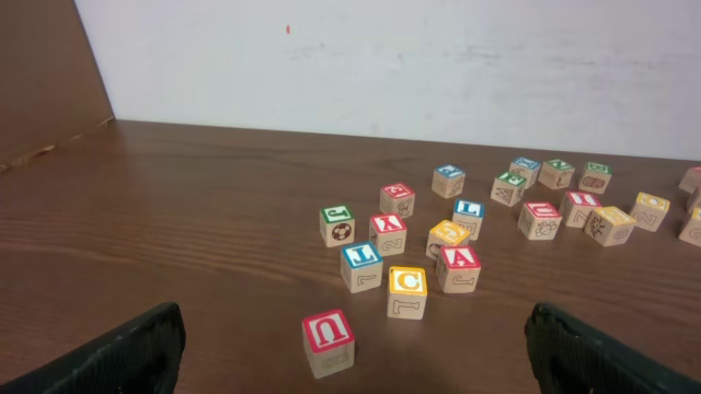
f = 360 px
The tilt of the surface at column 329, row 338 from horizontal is 1°.
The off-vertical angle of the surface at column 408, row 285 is 87°.
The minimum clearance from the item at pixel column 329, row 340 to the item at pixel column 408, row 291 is 4.3 cm.
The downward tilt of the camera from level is 32°.
